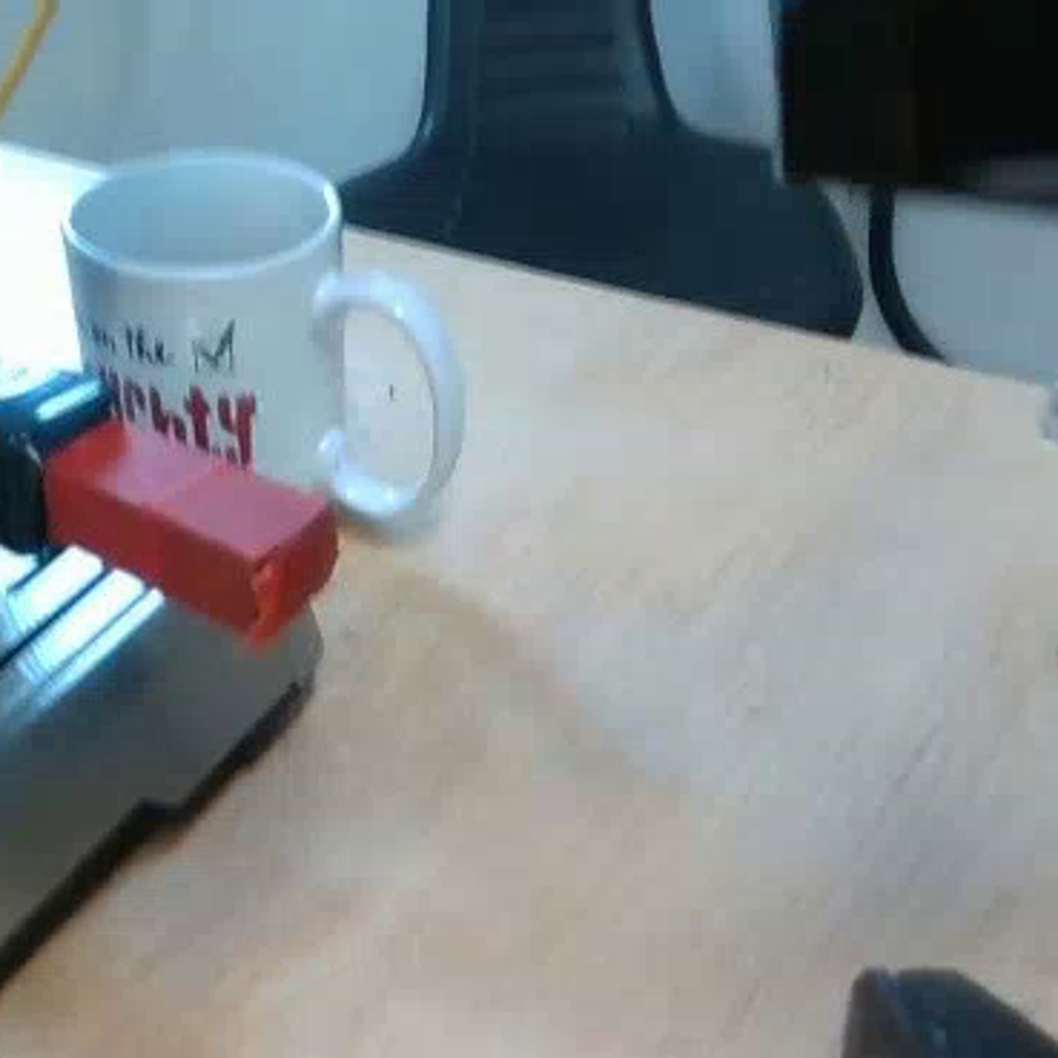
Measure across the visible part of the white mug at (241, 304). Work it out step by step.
Physical span ≈ 12.3 cm
Edge pixels: (63, 229), (462, 397)
Span in the image = √((462 - 63)² + (397 - 229)²) = 433 px
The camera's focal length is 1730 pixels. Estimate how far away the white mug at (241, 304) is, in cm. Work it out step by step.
Depth = focal length · physical span / span in the image = 1730 · 12.3 / 433 = 49.1 cm
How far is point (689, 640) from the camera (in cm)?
50.3
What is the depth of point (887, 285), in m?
1.396
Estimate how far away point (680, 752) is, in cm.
46.6
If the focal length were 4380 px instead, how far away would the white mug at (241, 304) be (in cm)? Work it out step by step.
Depth = focal length · physical span / span in the image = 4380 · 12.3 / 433 = 124.4 cm
